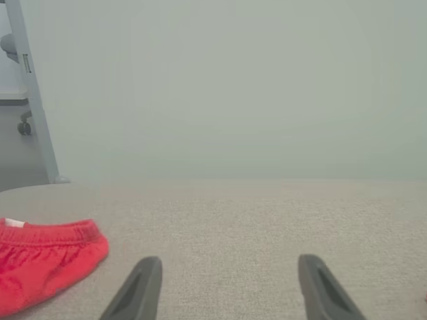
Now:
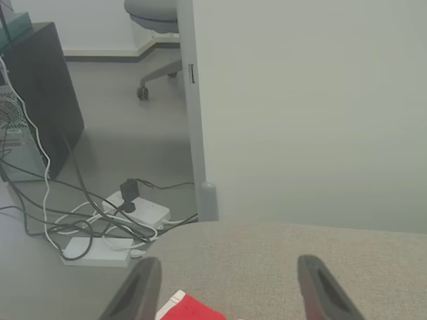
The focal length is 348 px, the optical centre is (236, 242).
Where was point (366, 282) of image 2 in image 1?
[165, 201]
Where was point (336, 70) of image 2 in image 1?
[162, 56]
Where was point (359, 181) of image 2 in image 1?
[205, 163]
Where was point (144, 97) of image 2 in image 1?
[27, 133]
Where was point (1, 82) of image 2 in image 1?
out of view
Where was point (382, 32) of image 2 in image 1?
[194, 21]
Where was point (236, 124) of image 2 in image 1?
[79, 112]
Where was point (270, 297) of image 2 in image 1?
[66, 218]
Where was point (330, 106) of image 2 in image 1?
[163, 91]
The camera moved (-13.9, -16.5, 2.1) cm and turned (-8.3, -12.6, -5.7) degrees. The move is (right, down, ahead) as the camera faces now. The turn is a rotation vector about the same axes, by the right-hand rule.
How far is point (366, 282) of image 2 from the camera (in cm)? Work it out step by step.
Match in image 1: (165, 201)
Lens distortion: small
Corrected for the turn = (165, 201) rotated by (8.3, 12.6, 5.7) degrees = (249, 147)
Disparity in y = 147 - 282 = -135 px
Pixels from centre = 147 - 242 = -95 px
Depth = (focal length * move down - pixels from centre * move ahead) / disparity = (348 * (-16.5) - (-95) * 2.1) / (-135) = (-5742 - (-199.5)) / (-135) = -5542.5 / (-135) = 41.1 cm
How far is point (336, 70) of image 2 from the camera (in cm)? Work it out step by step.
Match in image 1: (162, 56)
Lens distortion: small
Corrected for the turn = (162, 56) rotated by (8.3, 12.6, 5.7) degrees = (259, -14)
Disparity in y = -14 - 70 = -84 px
Pixels from centre = -14 - 242 = -256 px
Depth = (focal length * move down - pixels from centre * move ahead) / disparity = (348 * (-16.5) - (-256) * 2.1) / (-84) = (-5742 - (-537.6)) / (-84) = -5204.4 / (-84) = 62.0 cm
